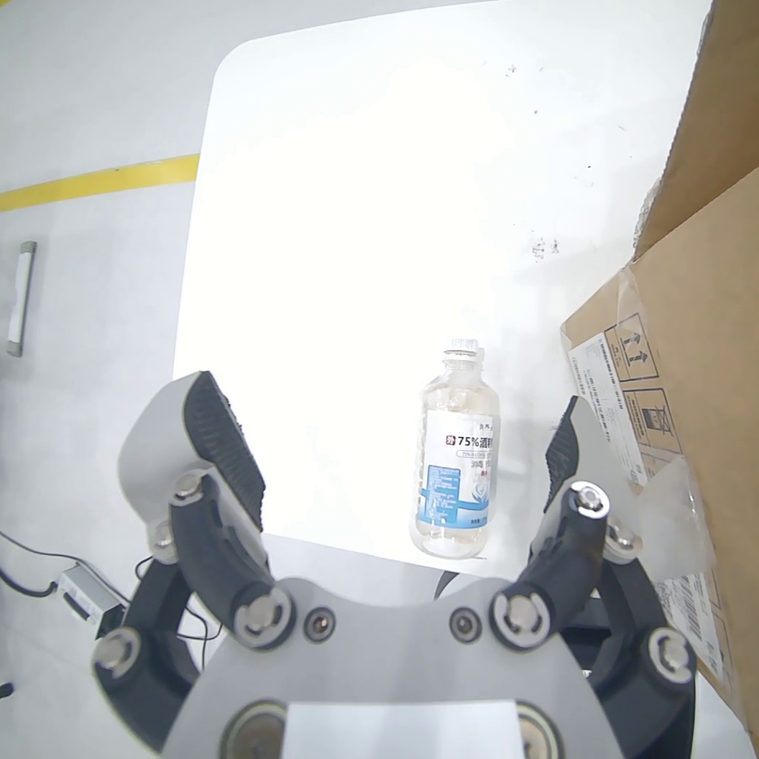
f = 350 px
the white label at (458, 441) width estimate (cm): 5
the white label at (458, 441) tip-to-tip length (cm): 9
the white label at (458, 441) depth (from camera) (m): 0.27
